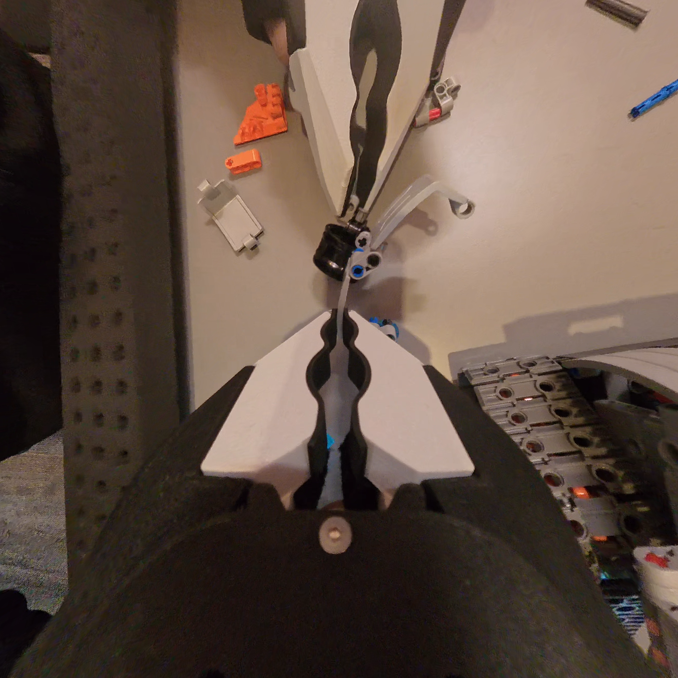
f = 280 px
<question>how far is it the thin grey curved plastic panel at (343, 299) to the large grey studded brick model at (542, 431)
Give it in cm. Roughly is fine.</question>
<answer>Just about 10 centimeters.</answer>
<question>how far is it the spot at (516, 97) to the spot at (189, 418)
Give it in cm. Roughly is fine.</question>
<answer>Just about 23 centimeters.</answer>
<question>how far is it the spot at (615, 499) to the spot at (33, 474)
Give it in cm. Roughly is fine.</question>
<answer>Just about 177 centimeters.</answer>
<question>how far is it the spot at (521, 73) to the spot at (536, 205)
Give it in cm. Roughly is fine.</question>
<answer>Just about 8 centimeters.</answer>
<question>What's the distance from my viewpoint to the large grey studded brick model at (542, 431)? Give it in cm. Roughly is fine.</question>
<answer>Looks like 11 centimeters.</answer>
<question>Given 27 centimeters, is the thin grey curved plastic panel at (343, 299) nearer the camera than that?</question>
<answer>yes</answer>
